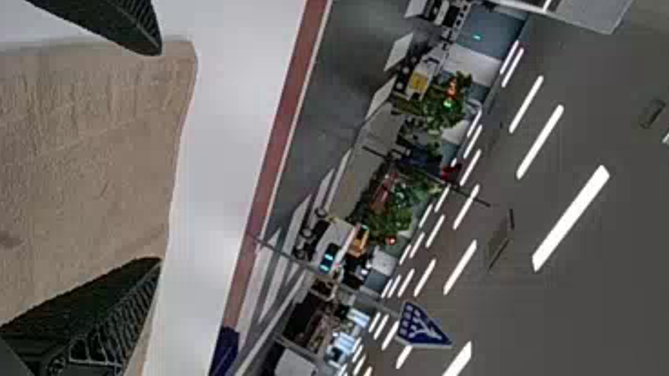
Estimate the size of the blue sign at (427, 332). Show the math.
Actual size ~ 46.7 cm
Edge pixels: (400, 319), (451, 344)
Size in pixels = sqrt((451 - 400)**2 + (344 - 319)**2) = 57 px
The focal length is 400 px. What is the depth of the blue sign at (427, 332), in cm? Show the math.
Depth = focal length * actual size / size in pixels = 400 * 46.7 / 57 = 327.7 cm
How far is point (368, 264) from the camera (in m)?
11.378
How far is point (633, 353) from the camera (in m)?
2.397
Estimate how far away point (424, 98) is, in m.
9.272
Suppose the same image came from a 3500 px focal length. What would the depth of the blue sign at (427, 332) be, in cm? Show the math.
Depth = focal length * actual size / size in pixels = 3500 * 46.7 / 57 = 2867.5 cm
